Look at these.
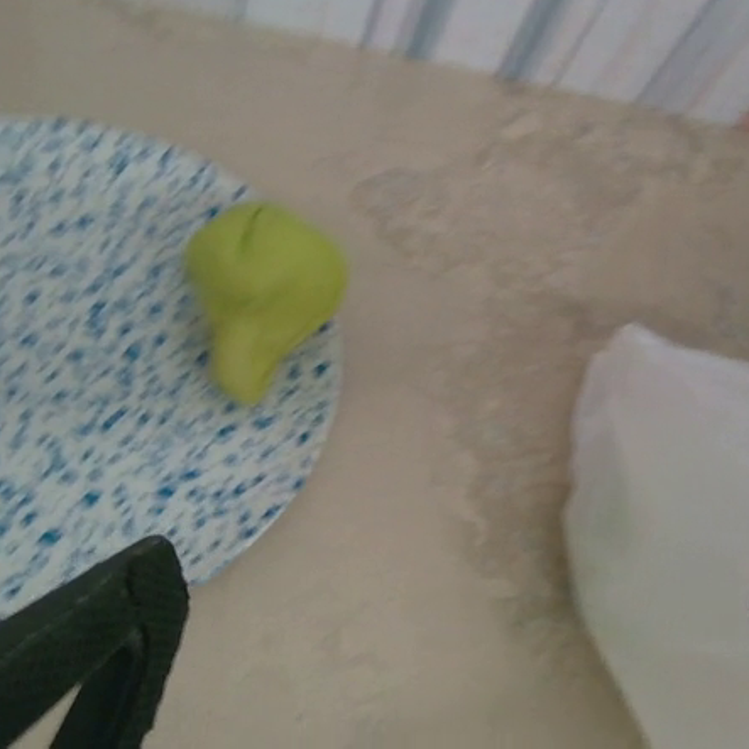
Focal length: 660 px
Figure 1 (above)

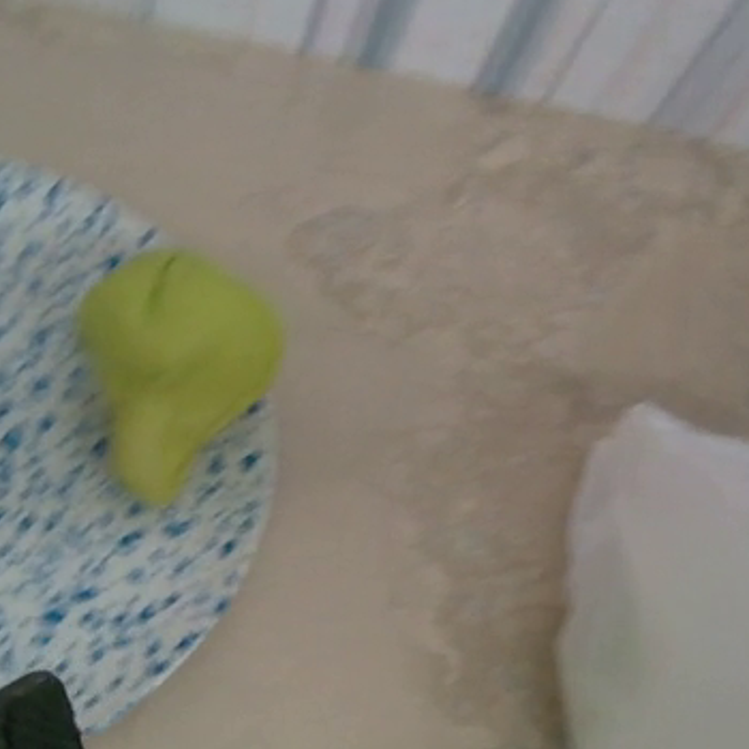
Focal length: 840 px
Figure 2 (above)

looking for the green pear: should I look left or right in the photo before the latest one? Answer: Left
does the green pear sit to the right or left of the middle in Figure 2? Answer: Left
